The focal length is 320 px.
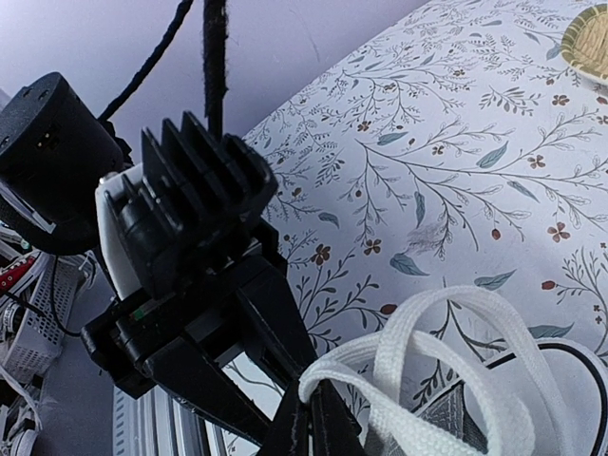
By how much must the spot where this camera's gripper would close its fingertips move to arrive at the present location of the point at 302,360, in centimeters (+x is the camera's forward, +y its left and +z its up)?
(2.7, 0.2, 0.0)

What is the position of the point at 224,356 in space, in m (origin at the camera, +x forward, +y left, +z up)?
(0.153, 0.041, -0.067)

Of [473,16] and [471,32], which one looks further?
[473,16]

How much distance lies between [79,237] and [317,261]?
0.578 ft

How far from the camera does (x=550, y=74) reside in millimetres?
221

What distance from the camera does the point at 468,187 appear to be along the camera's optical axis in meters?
0.215

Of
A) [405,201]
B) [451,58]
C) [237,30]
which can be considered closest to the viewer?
[405,201]

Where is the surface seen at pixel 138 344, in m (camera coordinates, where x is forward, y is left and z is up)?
(0.103, 0.061, -0.043)

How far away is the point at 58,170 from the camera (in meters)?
0.112

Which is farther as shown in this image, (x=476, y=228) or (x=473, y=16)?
(x=473, y=16)

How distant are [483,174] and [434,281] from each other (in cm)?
9.2

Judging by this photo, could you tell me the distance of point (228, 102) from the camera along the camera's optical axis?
569 mm

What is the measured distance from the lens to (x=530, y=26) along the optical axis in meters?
0.278

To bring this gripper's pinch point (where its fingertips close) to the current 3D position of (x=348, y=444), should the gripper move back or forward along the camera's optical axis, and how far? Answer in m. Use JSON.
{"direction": "back", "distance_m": 0.034}

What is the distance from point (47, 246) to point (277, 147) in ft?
1.115

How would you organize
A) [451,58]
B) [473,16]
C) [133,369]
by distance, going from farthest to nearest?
[473,16]
[451,58]
[133,369]

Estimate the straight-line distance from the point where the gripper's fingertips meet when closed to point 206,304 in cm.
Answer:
5.3

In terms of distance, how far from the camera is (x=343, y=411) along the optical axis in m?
0.072

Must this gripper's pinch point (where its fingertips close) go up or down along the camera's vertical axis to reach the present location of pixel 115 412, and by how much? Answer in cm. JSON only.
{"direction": "down", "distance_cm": 16.2}

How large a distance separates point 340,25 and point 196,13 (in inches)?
10.77

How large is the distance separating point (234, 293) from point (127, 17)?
556mm

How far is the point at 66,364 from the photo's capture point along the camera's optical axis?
447 mm

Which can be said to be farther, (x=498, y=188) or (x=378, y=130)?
(x=378, y=130)

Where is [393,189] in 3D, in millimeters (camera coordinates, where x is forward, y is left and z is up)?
(259, -73, 30)

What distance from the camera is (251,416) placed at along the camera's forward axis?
103mm

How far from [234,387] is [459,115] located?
0.281 meters

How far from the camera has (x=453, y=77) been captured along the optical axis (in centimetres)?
30.3
